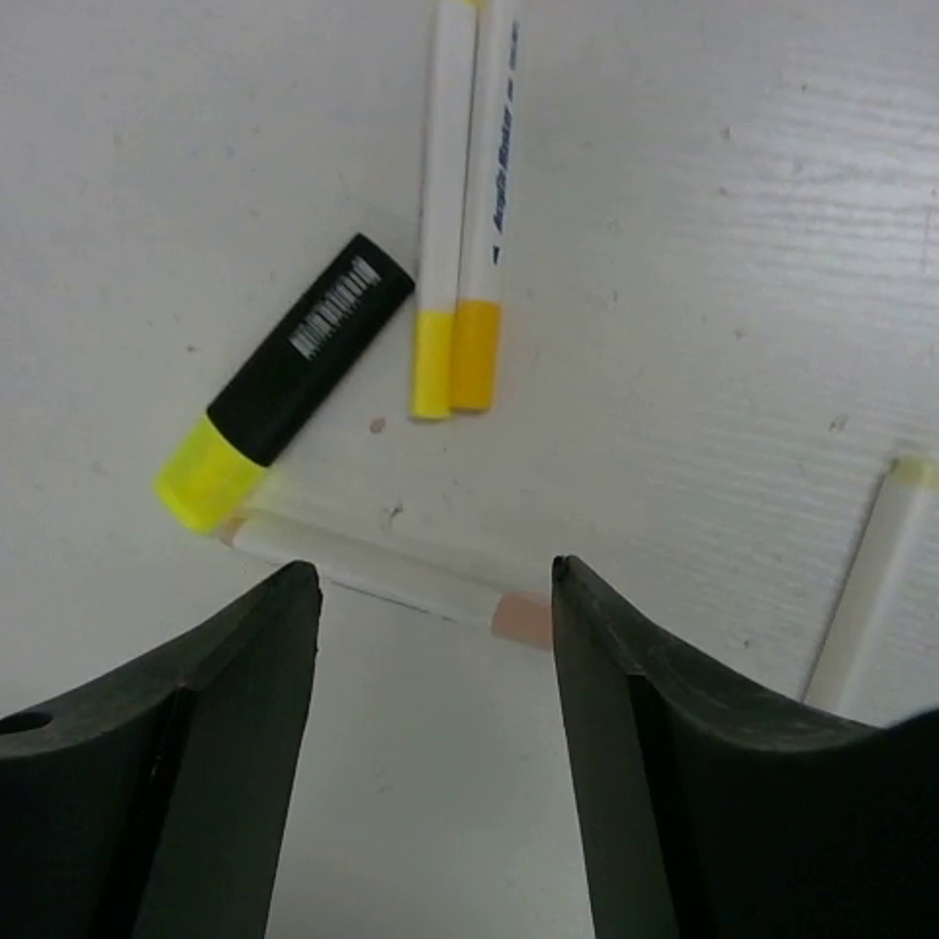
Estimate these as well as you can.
remaining TCP advance to the white pen seen at (x=450, y=77)? A rough figure will do.
approx. 14 centimeters
